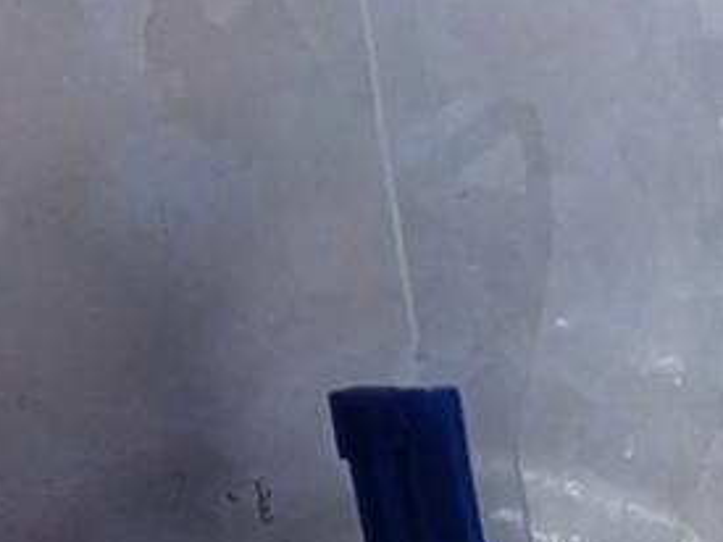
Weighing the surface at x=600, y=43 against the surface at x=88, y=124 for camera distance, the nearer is the surface at x=88, y=124.
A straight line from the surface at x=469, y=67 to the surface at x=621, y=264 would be 3.4 centimetres long.
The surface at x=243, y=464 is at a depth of 10.5 centimetres.
